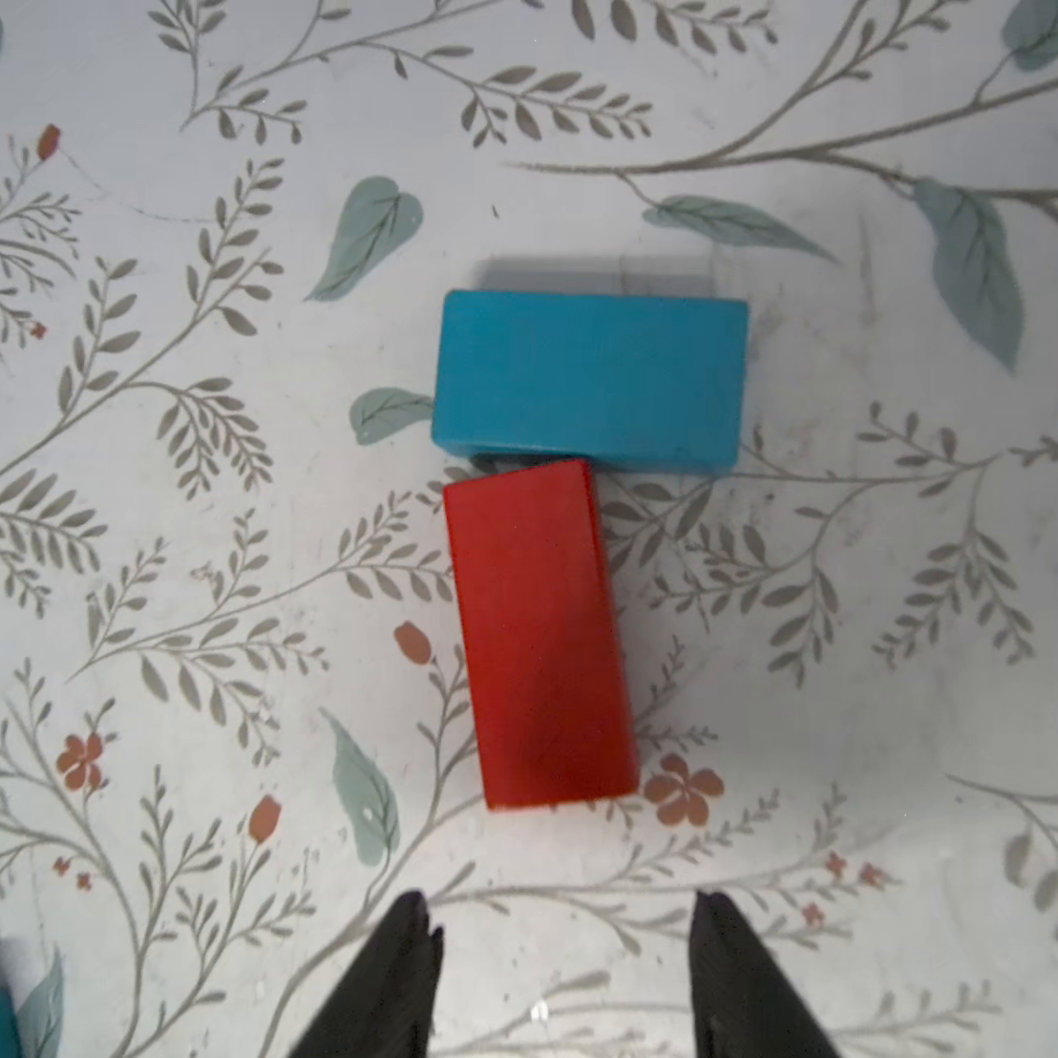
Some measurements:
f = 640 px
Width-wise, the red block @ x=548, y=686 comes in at 0.029 m.
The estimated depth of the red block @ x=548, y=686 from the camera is 0.122 m.
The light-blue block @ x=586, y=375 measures 0.029 m across.
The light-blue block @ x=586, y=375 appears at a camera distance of 0.124 m.
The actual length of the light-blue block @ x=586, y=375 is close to 0.059 m.
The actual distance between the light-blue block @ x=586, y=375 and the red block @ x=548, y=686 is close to 0.056 m.
